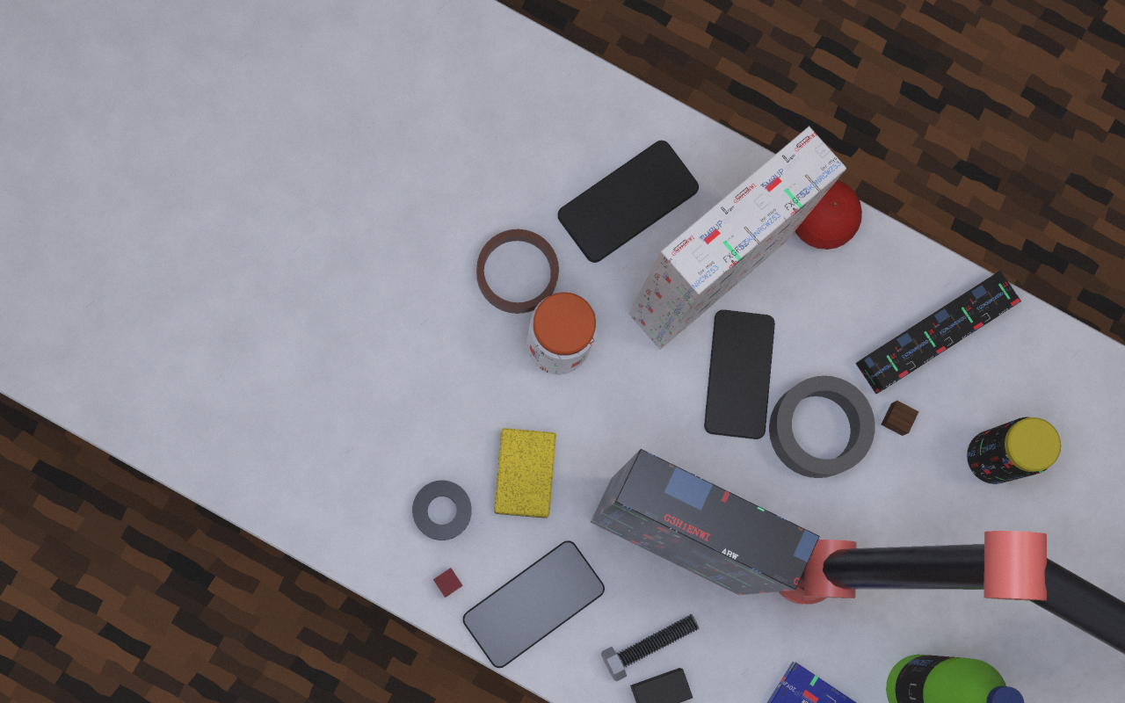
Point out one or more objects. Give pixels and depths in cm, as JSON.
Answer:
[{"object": "phone", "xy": [533, 604], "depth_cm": 178.8}]

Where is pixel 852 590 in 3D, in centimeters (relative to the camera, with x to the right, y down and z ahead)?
(29.2, 24.1, 165.4)

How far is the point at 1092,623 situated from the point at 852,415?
1.511 feet

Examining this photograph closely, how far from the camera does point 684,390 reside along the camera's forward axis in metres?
1.844

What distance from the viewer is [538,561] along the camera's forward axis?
5.892ft

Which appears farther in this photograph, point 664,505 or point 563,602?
point 563,602

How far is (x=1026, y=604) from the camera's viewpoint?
1826 millimetres

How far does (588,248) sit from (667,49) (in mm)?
808

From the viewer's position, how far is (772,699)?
177.2 cm

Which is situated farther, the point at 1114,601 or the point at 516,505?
the point at 516,505

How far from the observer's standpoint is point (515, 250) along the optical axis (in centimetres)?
185.9

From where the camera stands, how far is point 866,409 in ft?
5.914

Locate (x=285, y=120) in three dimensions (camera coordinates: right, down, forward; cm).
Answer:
(-31.6, -26.3, 186.9)

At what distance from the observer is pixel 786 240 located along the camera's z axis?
1847 millimetres

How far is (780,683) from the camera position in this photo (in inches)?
70.50

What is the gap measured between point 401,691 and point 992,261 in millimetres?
1114

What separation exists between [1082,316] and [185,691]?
4.809ft

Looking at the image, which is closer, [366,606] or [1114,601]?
[1114,601]
